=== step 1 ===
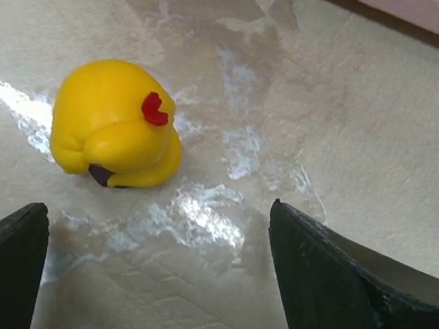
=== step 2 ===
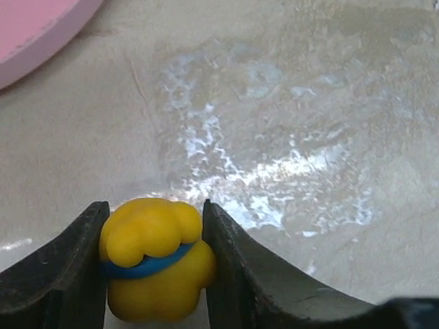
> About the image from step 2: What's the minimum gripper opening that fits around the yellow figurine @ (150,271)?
2.8 cm
